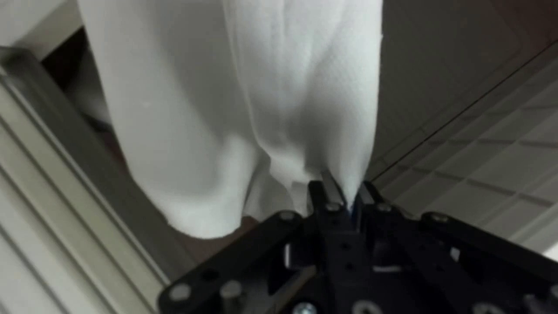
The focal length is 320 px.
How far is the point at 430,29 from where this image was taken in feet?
1.359

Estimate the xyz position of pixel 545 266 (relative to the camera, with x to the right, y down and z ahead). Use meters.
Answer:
(0.079, 0.032, 0.096)

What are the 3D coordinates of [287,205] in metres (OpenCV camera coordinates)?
(0.004, 0.029, 0.195)

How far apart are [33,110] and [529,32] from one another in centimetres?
52.8

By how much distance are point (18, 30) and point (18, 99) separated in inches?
1.21

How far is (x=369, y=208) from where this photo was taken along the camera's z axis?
13.1 centimetres

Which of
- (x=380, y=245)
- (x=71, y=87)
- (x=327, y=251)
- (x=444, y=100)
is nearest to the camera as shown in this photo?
(x=327, y=251)

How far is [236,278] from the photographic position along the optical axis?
0.090m

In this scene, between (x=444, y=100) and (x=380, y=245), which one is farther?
(x=444, y=100)

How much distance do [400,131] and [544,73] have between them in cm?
15.3

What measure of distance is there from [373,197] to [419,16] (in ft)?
1.192

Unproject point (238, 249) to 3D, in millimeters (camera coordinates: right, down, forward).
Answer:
(-13, 29, 103)

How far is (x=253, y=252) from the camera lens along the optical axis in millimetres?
101

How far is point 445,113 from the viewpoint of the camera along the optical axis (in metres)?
0.408

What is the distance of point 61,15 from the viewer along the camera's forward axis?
5.46 inches

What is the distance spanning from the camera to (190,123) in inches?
6.58

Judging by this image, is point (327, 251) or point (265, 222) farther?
point (265, 222)

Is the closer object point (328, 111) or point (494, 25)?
point (328, 111)

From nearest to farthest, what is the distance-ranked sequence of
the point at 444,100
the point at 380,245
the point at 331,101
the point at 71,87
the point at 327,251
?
1. the point at 327,251
2. the point at 380,245
3. the point at 331,101
4. the point at 71,87
5. the point at 444,100

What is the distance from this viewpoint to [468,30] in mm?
415

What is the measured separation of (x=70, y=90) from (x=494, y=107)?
0.389 metres

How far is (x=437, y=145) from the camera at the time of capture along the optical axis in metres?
0.363

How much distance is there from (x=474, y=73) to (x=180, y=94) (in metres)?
0.399
